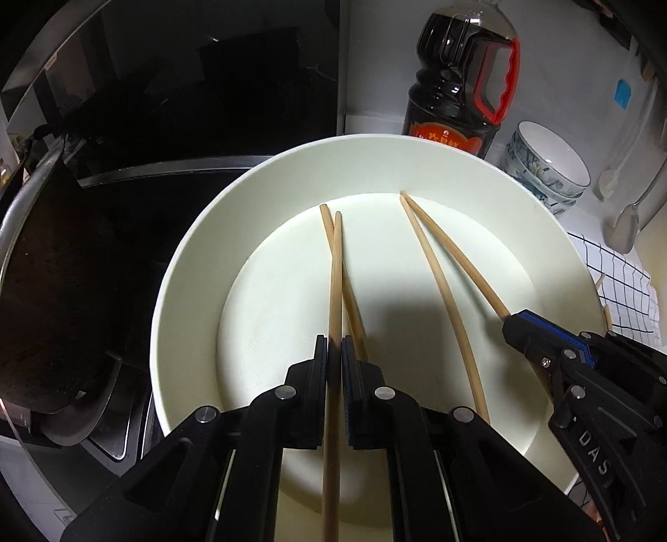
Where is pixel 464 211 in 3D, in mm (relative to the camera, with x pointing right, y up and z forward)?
(122, 63, 210)

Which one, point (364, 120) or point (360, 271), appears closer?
point (360, 271)

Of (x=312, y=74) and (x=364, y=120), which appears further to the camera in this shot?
(x=364, y=120)

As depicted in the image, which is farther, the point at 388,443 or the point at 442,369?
the point at 442,369

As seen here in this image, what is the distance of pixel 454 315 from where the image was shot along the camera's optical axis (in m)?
0.17

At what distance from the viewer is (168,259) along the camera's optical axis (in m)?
0.21

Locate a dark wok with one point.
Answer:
(46, 271)

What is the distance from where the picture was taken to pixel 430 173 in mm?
198

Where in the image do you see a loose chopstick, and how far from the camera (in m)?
(354, 309), 0.167 m

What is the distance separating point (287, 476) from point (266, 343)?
8.7 centimetres

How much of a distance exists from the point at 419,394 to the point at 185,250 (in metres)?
0.16

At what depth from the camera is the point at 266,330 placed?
0.16m

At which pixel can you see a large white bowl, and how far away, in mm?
[200,267], 138 mm

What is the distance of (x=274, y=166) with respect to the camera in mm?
161

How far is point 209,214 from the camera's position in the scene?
5.34 inches

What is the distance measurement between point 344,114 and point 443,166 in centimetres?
15.6

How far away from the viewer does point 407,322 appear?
0.546ft

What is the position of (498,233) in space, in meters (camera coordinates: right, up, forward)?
(0.153, 0.042, 0.199)

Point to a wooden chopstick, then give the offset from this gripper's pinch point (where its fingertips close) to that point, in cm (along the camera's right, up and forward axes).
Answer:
(336, 275), offset (0.2, 3.7, 4.1)

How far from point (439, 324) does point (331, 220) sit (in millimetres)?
115

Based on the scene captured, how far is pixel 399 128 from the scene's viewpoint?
286 mm
